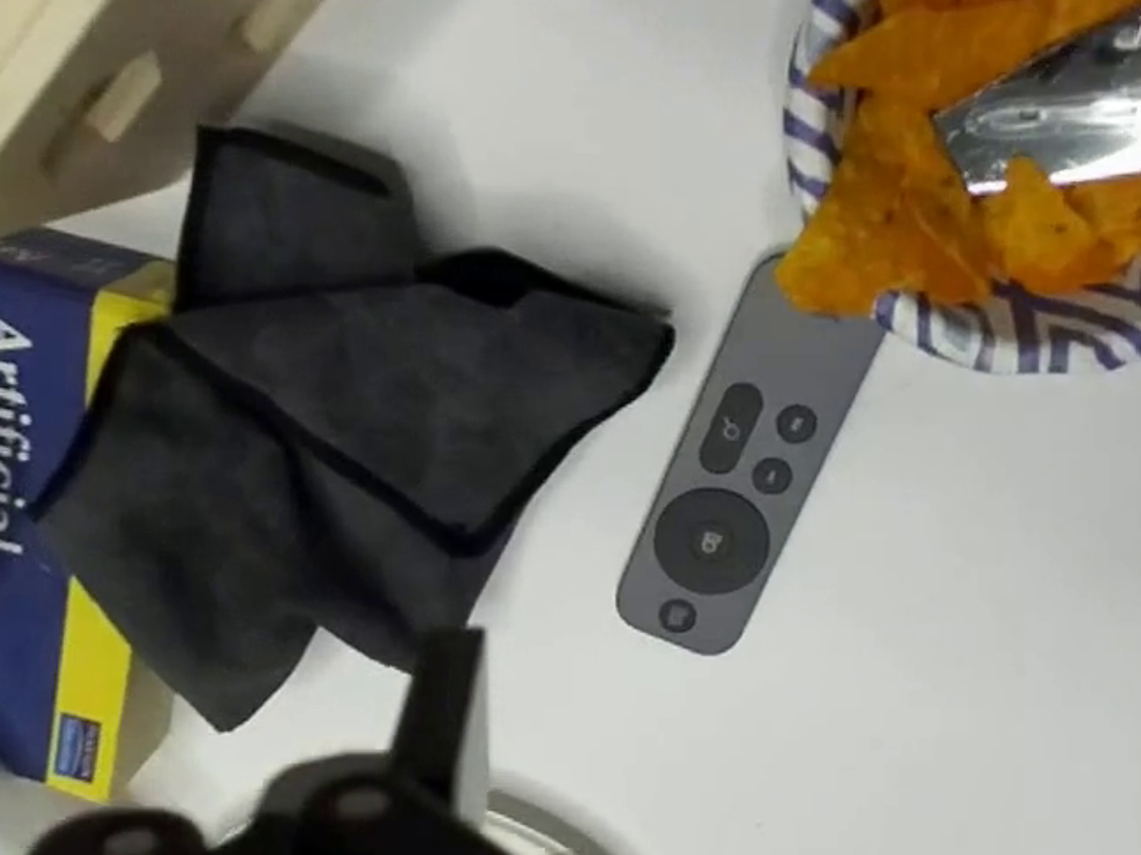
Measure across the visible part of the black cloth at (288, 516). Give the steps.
Real span ≈ 16.4 cm
Edge pixels: (189, 699), (429, 258)
Span in pixels = sqrt((429 - 189)^2 + (699 - 258)^2) = 502 px
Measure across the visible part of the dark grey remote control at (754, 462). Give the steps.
Real span ≈ 4.6 cm
Edge pixels: (686, 432), (812, 488)
Span in pixels = sqrt((812 - 686)^2 + (488 - 432)^2) = 138 px
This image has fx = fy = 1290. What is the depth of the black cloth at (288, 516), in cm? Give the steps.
Distance from the camera = focal length * real span / span in pixels = 1290 * 16.4 / 502 = 42.1 cm
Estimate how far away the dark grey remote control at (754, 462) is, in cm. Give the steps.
Distance from the camera = focal length * real span / span in pixels = 1290 * 4.6 / 138 = 43.0 cm
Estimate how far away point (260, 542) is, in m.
0.40
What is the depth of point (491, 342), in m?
0.38
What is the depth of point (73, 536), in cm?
37.8
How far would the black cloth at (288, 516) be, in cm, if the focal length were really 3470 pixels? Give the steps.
Distance from the camera = focal length * real span / span in pixels = 3470 * 16.4 / 502 = 113.4 cm
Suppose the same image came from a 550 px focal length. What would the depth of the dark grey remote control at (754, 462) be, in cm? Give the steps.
Distance from the camera = focal length * real span / span in pixels = 550 * 4.6 / 138 = 18.3 cm
